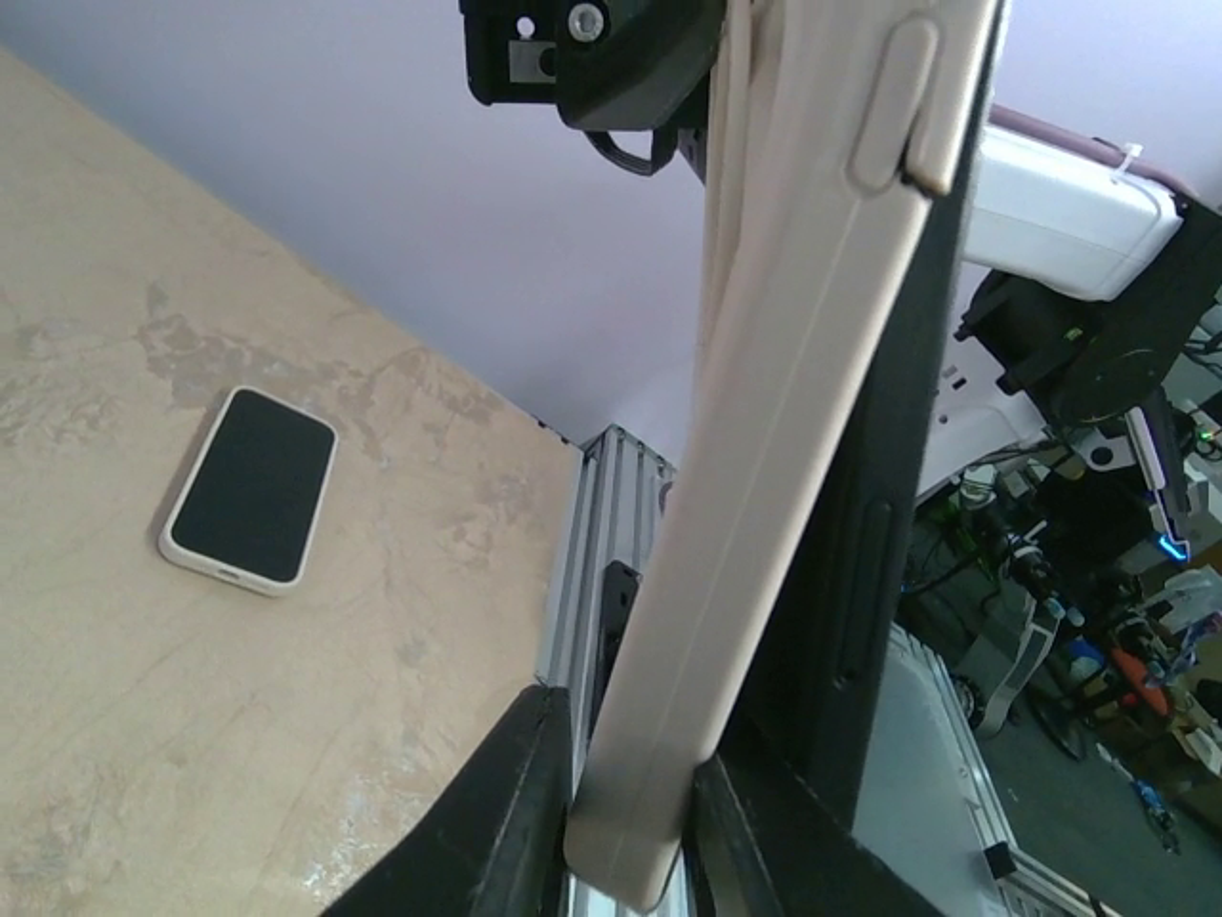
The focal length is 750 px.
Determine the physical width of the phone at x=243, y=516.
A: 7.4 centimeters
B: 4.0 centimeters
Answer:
A
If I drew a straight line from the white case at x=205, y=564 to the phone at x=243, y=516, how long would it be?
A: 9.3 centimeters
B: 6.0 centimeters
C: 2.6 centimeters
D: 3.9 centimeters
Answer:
D
